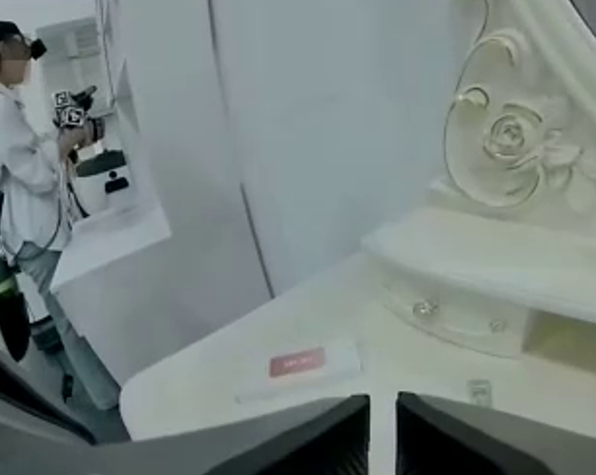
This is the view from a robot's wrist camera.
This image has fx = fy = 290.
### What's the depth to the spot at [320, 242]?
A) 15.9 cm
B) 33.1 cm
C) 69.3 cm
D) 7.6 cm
C) 69.3 cm

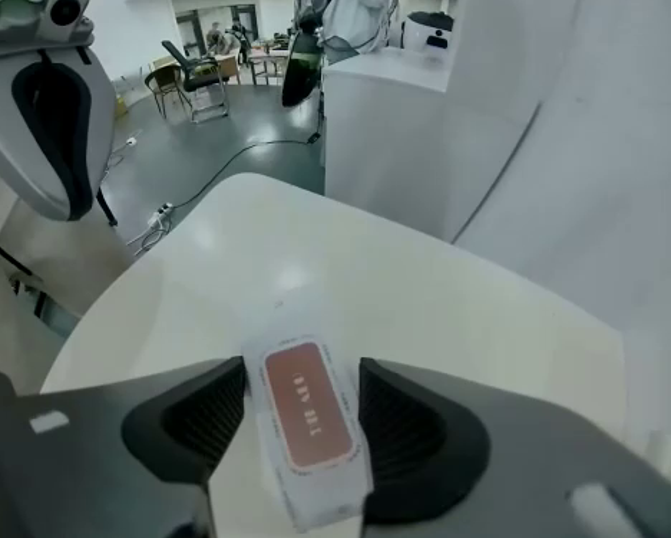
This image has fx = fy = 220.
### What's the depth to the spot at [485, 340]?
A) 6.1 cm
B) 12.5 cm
B) 12.5 cm

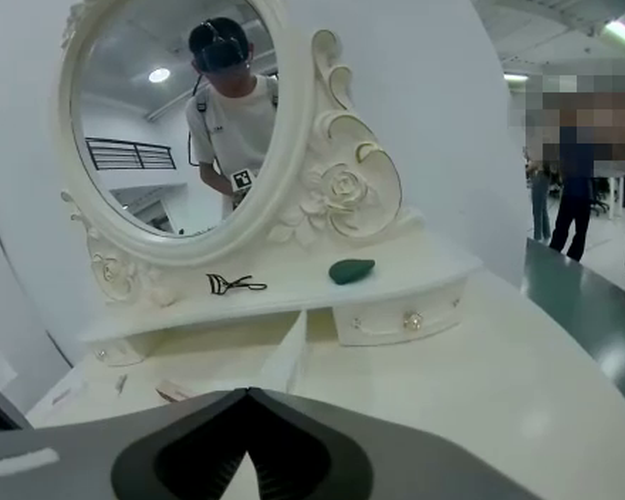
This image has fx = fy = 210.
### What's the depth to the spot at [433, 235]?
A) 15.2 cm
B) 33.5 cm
B) 33.5 cm

